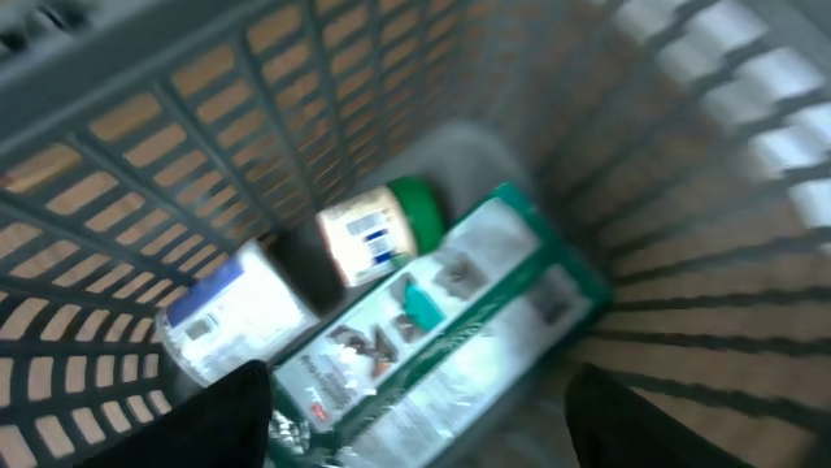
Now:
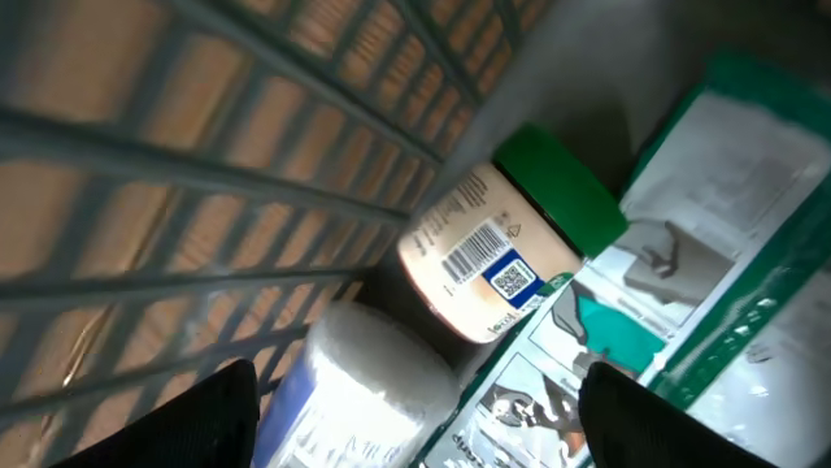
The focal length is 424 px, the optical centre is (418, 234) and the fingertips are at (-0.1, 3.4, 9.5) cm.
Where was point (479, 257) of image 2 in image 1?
[367, 227]
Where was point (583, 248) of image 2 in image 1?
[422, 243]
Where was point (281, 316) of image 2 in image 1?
[233, 228]
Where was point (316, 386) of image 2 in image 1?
[243, 273]
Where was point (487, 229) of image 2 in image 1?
[376, 214]
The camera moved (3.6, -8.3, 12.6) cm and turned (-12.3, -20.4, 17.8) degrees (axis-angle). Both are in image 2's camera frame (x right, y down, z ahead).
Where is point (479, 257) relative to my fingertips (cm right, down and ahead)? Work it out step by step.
In image 1: (367, 227)
Lens distortion: small
Without the rotation = (367, 227) rotated by (12.3, 20.4, -17.8) degrees = (504, 126)
Parallax in y = 126 - 257 = -131 px
Pixels from centre = 126 - 234 = -108 px
Depth = (focal length * move down - pixels from centre * move ahead) / parallax = (424 * (-8.3) - (-108) * 12.6) / (-131) = (-3519.2 - (-1360.8)) / (-131) = -2158.4 / (-131) = 16.5 cm
Right of the camera = (x - centre x) * depth / focal length = (479 - 418) * 16.5 / 424 = 2.4 cm
Down from the camera = (y - centre y) * depth / focal length = (257 - 234) * 16.5 / 424 = 0.9 cm
Offset = (right, down, depth) - fingertips = (2.4, 0.9, 16.5) - (-0.1, 3.4, 9.5) = (2.5, -2.5, 7.0) cm
Would the fingertips close on that exact spot? no
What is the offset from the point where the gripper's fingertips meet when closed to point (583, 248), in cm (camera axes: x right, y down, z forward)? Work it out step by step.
In image 1: (422, 243)
Lens distortion: small
Without the rotation = (422, 243) rotated by (12.3, 20.4, -17.8) degrees = (568, 122)
Parallax in y = 122 - 248 = -126 px
Pixels from centre = 122 - 234 = -112 px
Depth = (focal length * move down - pixels from centre * move ahead) / parallax = (424 * (-8.3) - (-112) * 12.6) / (-126) = (-3519.2 - (-1411.2)) / (-126) = -2108 / (-126) = 16.7 cm
Right of the camera = (x - centre x) * depth / focal length = (583 - 418) * 16.7 / 424 = 6.5 cm
Down from the camera = (y - centre y) * depth / focal length = (248 - 234) * 16.7 / 424 = 0.6 cm
Offset = (right, down, depth) - fingertips = (6.5, 0.6, 16.7) - (-0.1, 3.4, 9.5) = (6.6, -2.8, 7.2) cm
Would the fingertips close on that exact spot? no
